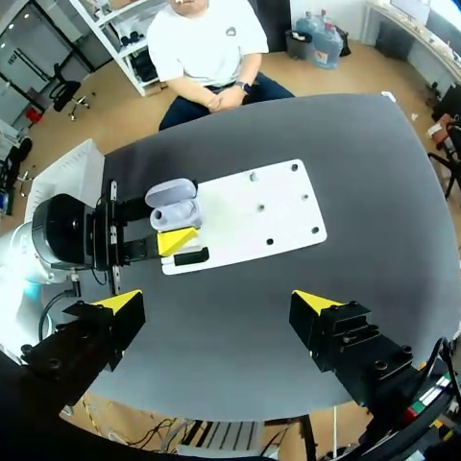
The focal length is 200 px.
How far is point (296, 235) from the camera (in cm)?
32.7
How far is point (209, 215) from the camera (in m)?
0.368
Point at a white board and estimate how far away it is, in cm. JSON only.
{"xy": [261, 211], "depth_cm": 34.9}
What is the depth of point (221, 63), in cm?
68.2
